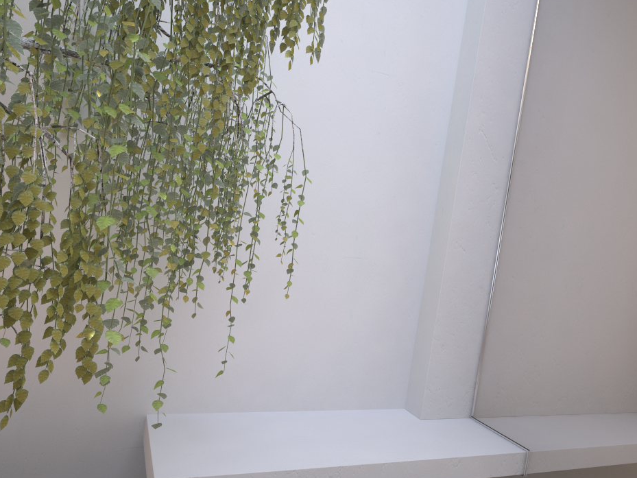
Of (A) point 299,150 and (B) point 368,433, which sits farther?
(A) point 299,150

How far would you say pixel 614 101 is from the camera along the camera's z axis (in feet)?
7.12

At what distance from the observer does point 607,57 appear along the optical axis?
2249 mm

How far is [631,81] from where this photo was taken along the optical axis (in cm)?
209

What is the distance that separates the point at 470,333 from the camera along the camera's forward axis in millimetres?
2799

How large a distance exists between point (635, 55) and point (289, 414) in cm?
212

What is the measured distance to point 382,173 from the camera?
112 inches

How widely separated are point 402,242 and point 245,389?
980 millimetres

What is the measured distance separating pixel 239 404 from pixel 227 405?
1.9 inches

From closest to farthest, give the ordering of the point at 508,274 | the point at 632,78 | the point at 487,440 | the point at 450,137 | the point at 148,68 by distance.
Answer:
1. the point at 148,68
2. the point at 632,78
3. the point at 487,440
4. the point at 508,274
5. the point at 450,137

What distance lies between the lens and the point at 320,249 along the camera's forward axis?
277 centimetres

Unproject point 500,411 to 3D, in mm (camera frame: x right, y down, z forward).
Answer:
(848, 821, 2588)

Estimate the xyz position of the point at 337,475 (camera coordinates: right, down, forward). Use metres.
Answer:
(0.07, 0.86, 2.10)

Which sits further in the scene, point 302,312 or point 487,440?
point 302,312

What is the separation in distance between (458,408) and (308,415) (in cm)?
74

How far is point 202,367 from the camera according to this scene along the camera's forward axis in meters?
2.65

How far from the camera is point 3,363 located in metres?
2.46

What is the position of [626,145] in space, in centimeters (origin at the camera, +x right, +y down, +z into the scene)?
(116, -38, 206)

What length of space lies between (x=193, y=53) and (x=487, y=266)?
5.89 feet

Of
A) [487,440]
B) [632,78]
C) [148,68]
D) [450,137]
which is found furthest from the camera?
[450,137]

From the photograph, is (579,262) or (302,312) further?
(302,312)

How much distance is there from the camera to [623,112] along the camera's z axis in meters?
2.11

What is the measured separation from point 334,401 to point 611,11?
7.02ft
